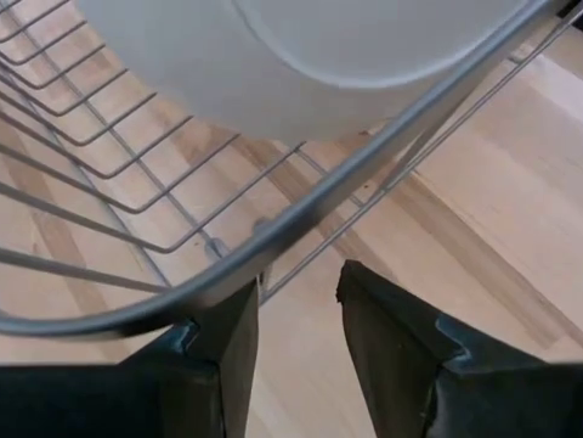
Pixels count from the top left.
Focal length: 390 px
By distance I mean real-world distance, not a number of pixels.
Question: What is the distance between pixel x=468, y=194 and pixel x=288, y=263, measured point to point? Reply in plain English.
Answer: Going straight from pixel x=468, y=194 to pixel x=288, y=263 covers 9.5 centimeters.

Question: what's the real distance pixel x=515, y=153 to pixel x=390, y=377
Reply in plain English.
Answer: Pixel x=390, y=377 lies at a distance from pixel x=515, y=153 of about 17.4 centimeters.

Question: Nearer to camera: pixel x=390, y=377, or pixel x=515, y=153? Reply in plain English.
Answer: Measured from the camera, the closer of pixel x=390, y=377 and pixel x=515, y=153 is pixel x=390, y=377.

